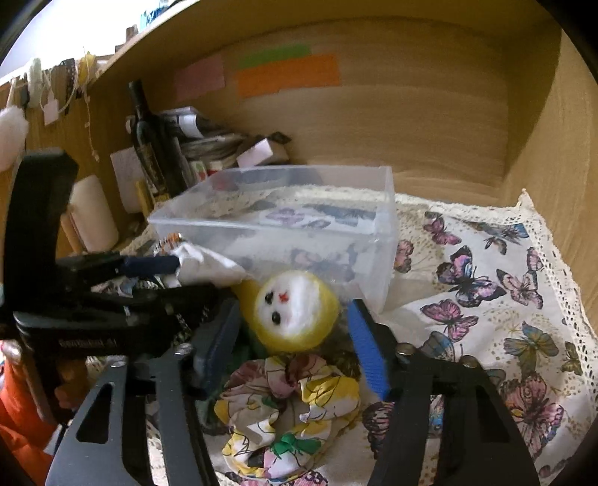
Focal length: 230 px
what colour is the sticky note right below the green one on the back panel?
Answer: orange
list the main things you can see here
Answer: A clear plastic bin, a dark bottle, a yellow and white plush toy, a floral scrunchie, a butterfly-print cloth, some sticky notes and the black gripper.
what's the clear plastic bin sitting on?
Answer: the butterfly-print cloth
quick q: the butterfly cloth at (486, 283) farther from cam than the surface at (370, 221)? Return a boolean.
Answer: false
Work out how far the floral scrunchie at (292, 407) is from the butterfly cloth at (486, 283).
Answer: That's roughly 213 millimeters.
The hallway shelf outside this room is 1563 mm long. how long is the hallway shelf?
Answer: The hallway shelf is 1563 mm long.
How far into the scene is the floral scrunchie at (292, 407), counting from the camera?
Answer: It's roughly 123 millimeters from the lens.
The surface at (376, 107) is how far from the camera?
Answer: The camera is 326 millimeters from the surface at (376, 107).
